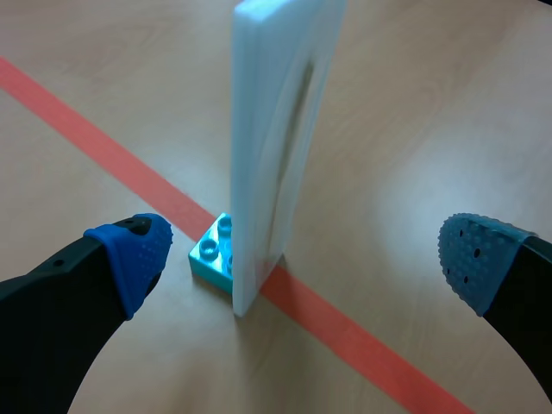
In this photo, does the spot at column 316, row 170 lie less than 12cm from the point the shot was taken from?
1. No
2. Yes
1
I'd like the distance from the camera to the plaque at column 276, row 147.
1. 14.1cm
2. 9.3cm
2
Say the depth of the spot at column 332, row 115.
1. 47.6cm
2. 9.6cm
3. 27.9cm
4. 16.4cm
3
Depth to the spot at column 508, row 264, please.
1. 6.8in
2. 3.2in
2
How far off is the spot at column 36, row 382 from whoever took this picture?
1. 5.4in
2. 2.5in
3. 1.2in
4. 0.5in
2
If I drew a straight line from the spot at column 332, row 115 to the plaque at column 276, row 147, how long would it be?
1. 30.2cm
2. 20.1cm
2
